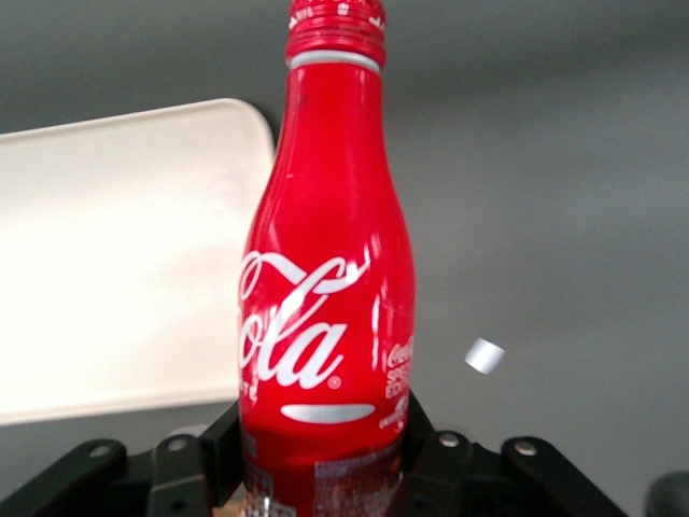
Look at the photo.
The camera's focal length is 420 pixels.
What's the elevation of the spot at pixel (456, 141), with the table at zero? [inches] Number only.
0.0
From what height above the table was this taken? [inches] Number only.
14.3
